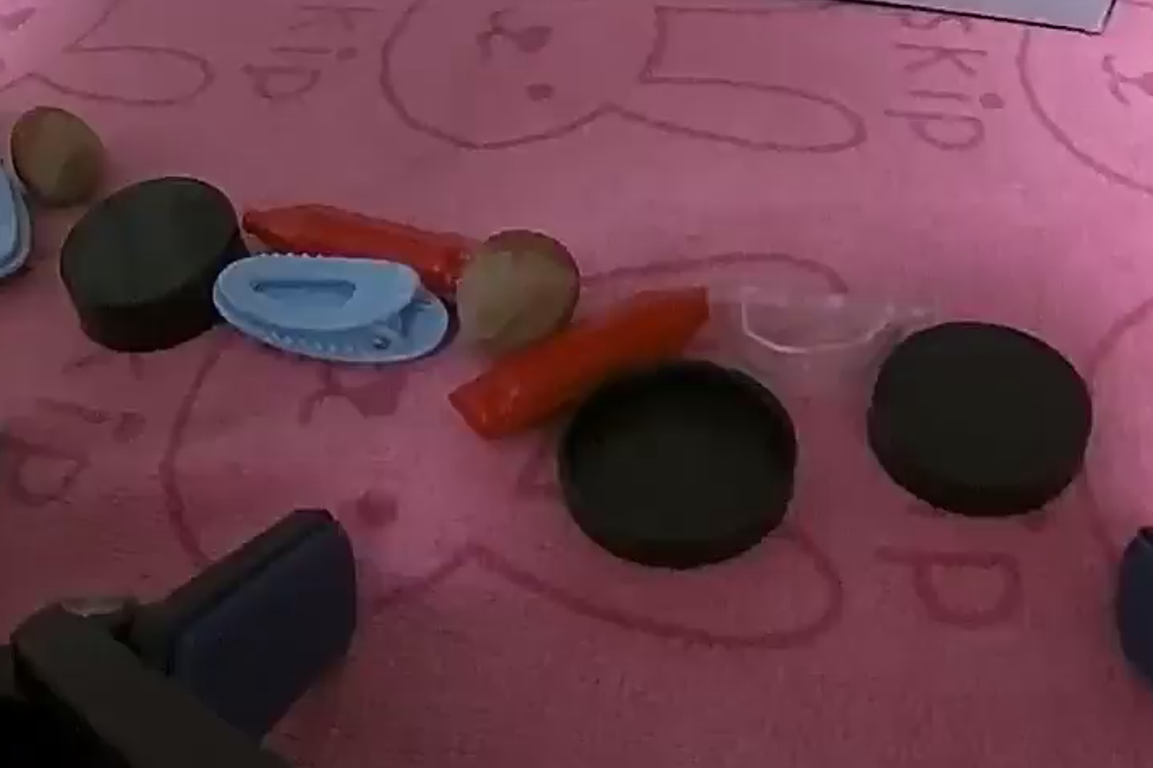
(1) If the arm must stay on the far side of the black cap seen at (144, 256) from the black disc seen at (982, 417), which side of the black cap seen at (144, 256) should it be on, right or left?
Solution: Left.
(2) If this photo were flipped top-to-bottom, on which side would the black cap seen at (144, 256) appear, right or left?
Solution: Left.
